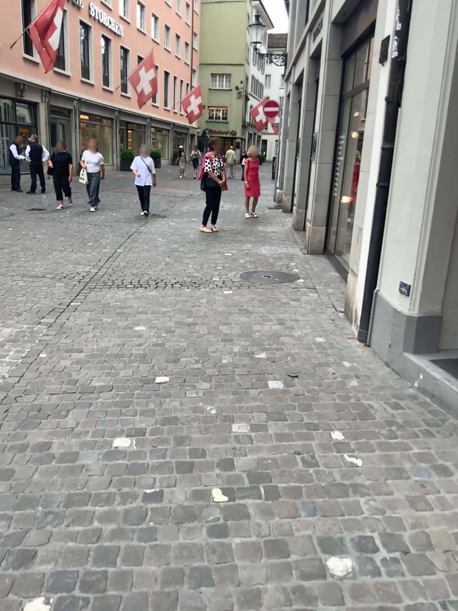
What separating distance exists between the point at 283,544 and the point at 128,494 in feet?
2.22

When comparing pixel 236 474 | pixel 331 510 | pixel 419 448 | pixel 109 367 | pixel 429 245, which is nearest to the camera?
pixel 331 510

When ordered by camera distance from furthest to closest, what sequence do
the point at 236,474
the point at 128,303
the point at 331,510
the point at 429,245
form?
1. the point at 128,303
2. the point at 429,245
3. the point at 236,474
4. the point at 331,510

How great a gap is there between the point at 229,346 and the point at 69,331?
1.29m

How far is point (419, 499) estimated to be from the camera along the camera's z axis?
2096mm

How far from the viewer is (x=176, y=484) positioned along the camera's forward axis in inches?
85.7

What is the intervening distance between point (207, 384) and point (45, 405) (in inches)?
37.8

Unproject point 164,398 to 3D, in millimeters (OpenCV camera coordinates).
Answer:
(-372, 585, 2971)

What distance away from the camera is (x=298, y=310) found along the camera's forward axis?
470 centimetres

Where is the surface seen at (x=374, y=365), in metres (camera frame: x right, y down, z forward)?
(1.00, 0.45, 3.47)

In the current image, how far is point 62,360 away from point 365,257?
234 centimetres

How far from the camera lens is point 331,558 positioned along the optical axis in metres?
1.78

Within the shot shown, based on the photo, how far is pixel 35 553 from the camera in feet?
5.90

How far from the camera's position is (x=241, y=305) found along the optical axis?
189 inches

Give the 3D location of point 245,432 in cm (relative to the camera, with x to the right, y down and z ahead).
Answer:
(9, 68, 260)

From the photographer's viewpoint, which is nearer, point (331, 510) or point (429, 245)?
point (331, 510)

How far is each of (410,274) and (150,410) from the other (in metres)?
1.80

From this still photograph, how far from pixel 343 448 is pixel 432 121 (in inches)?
73.7

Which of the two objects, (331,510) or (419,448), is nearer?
(331,510)

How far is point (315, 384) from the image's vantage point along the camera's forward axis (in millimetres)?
3174

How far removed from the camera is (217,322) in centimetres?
435

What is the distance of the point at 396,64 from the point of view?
11.2 ft

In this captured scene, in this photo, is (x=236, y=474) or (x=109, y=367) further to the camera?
(x=109, y=367)
